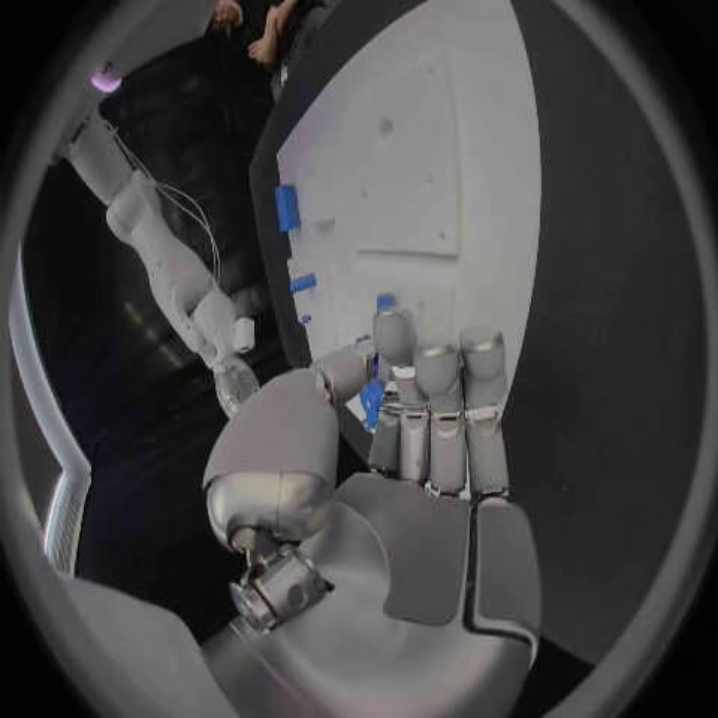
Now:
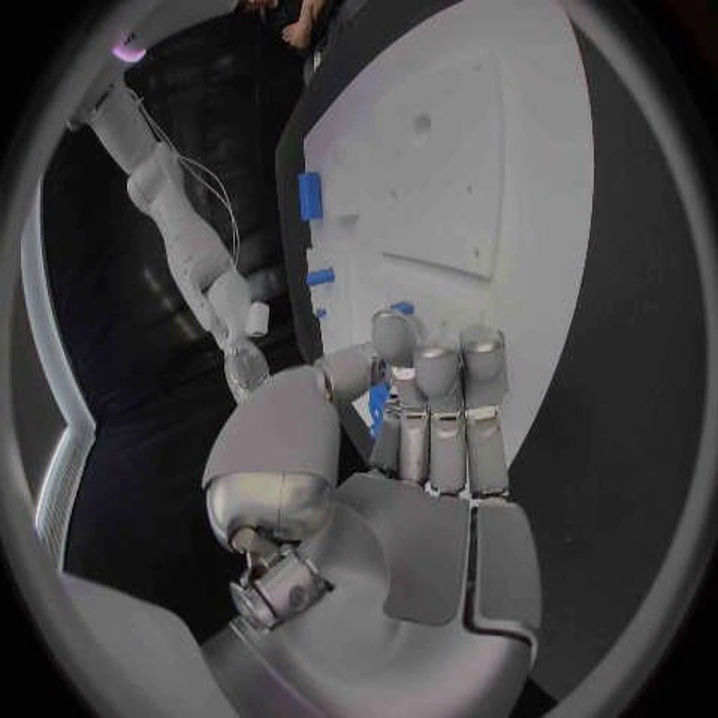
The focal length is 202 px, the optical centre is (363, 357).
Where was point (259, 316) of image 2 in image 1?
[245, 331]
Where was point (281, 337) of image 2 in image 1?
[268, 352]
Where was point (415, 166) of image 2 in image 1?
[381, 167]
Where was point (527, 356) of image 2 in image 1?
[498, 321]
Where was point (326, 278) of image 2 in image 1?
[309, 284]
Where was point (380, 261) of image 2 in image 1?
[357, 259]
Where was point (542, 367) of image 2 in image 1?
[513, 328]
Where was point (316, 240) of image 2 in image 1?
[295, 249]
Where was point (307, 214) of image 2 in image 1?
[285, 225]
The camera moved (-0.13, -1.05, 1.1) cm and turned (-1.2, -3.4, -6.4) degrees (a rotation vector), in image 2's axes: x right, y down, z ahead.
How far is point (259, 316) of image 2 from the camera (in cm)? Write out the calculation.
In image 1: (245, 331)
Lens distortion: too large to triangulate
Depth by eye ≈ 34.7 cm
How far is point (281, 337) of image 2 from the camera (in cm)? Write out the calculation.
In image 1: (268, 352)
Lens distortion: too large to triangulate
Depth by eye ≈ 140.5 cm
